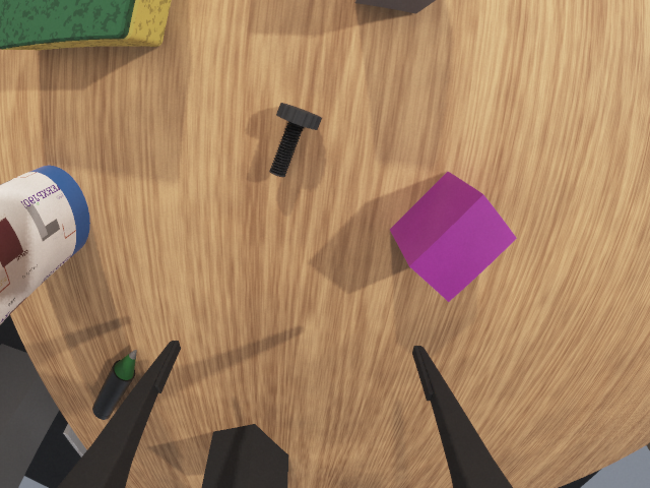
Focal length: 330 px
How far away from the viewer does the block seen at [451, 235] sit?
roughly 0.131 m
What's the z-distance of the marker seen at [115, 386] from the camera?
roughly 0.197 m
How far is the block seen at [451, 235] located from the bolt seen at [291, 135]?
roughly 0.079 m
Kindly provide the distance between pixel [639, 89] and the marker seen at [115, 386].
roughly 0.423 m
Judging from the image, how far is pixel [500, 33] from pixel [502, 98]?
roughly 0.035 m
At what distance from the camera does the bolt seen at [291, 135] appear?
roughly 0.138 m
